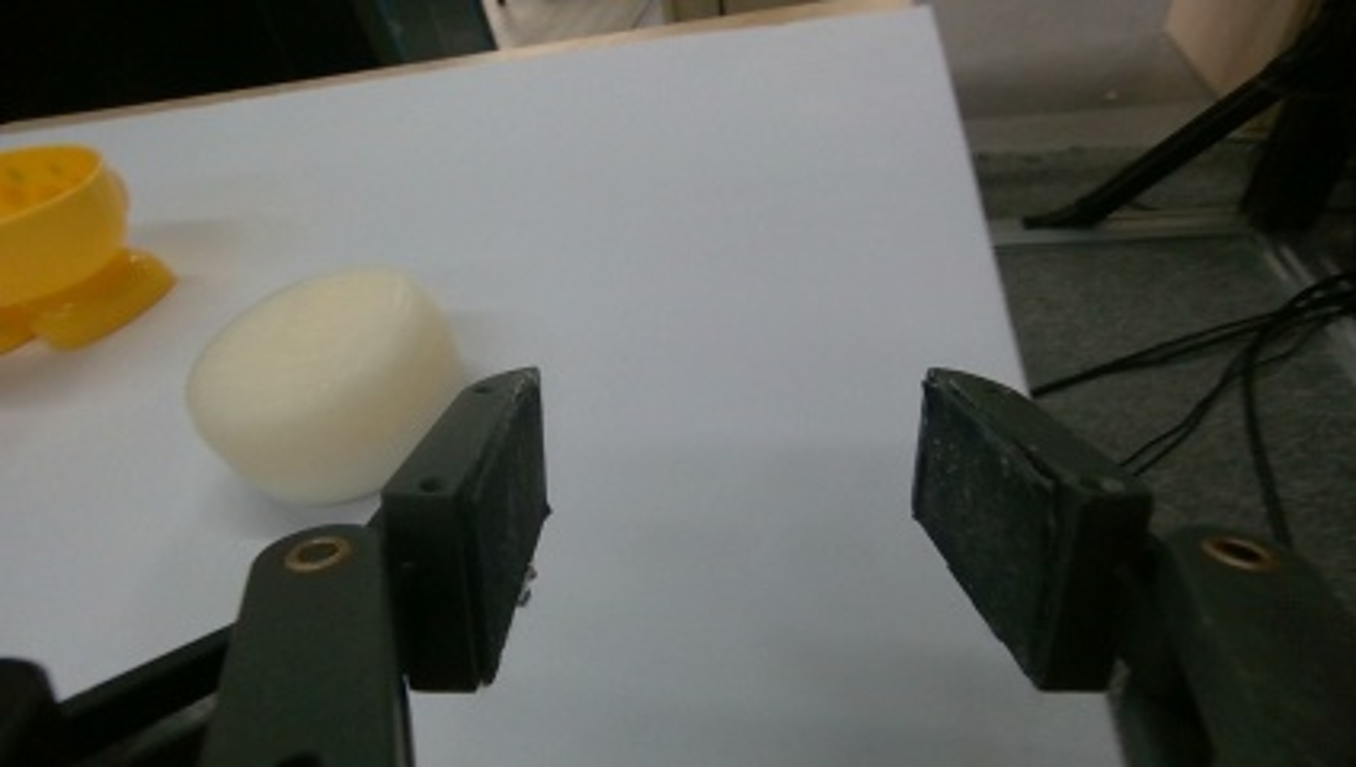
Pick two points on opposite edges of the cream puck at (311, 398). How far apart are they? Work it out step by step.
Real size ~ 6.3 cm
Edge pixels: (237, 473), (420, 290)
Apparent size = sqrt((420 - 237)**2 + (473 - 290)**2) = 259 px
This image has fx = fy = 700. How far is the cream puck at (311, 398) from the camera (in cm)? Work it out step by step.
Distance = focal length * real size / apparent size = 700 * 6.3 / 259 = 17.0 cm
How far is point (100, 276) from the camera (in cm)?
26.6
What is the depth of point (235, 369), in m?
0.172
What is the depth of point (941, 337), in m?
0.179
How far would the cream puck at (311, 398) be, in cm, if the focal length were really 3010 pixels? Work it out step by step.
Distance = focal length * real size / apparent size = 3010 * 6.3 / 259 = 73.2 cm
